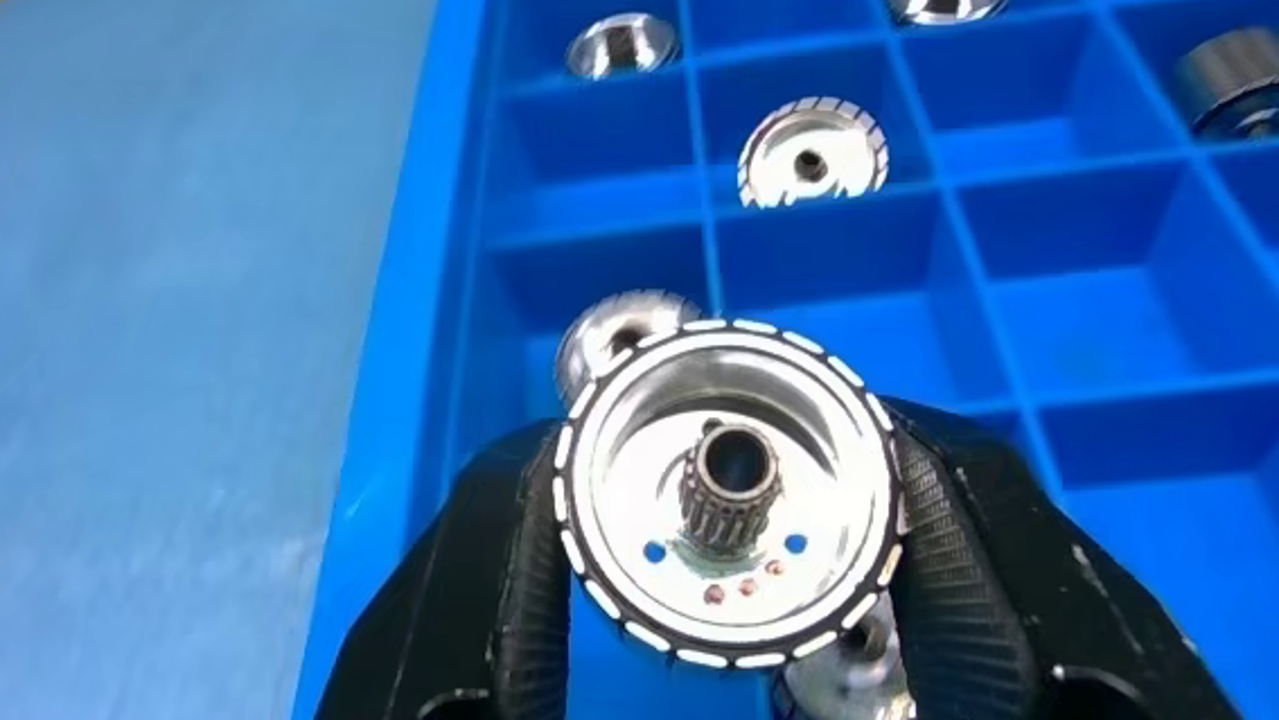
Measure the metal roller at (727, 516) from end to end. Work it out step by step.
Real size ≈ 3.6 cm
Opposite edges: (727, 323), (727, 666)
Size in the image = 666 − 323 = 343 px
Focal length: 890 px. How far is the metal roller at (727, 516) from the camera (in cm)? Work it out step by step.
Distance from the camera = focal length × real size ÷ size in the image = 890 × 3.6 ÷ 343 = 9.3 cm
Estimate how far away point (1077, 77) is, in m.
0.229
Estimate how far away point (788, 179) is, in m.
0.214
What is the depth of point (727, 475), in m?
0.090
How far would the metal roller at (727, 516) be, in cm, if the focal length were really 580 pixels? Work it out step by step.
Distance from the camera = focal length × real size ÷ size in the image = 580 × 3.6 ÷ 343 = 6.1 cm
